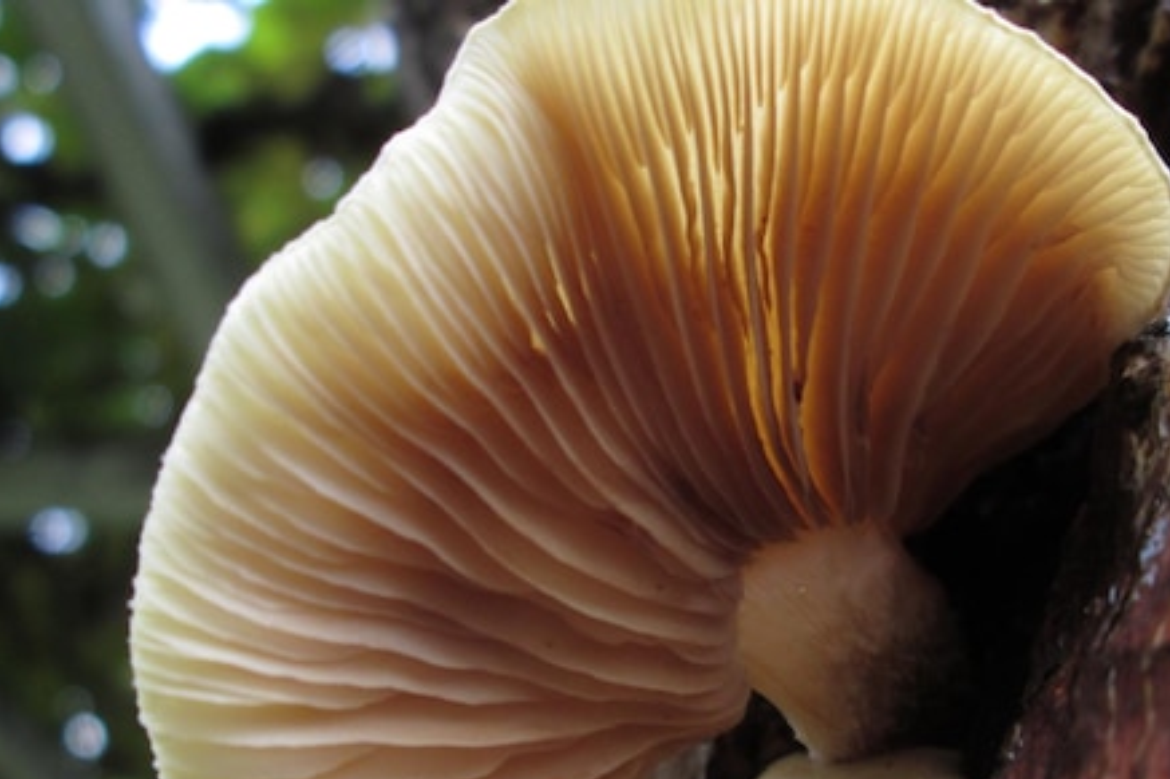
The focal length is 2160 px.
1. Has the point at (678,381) got more than 20 cm of space between it and the camera? (yes/no)
no
2. Has the mushroom stem got more than 8 cm of space between it and the camera? (yes/no)
yes
3. Has the point at (1016,223) got more than 20 cm of space between it and the camera? (yes/no)
no
